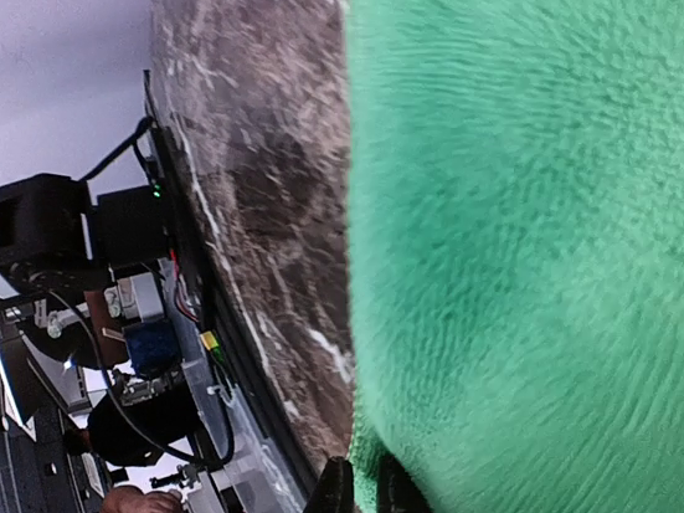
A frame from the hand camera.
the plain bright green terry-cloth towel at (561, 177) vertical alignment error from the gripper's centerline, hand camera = up by 75 millimeters
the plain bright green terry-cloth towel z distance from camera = 52 millimeters
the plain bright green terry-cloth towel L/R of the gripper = right
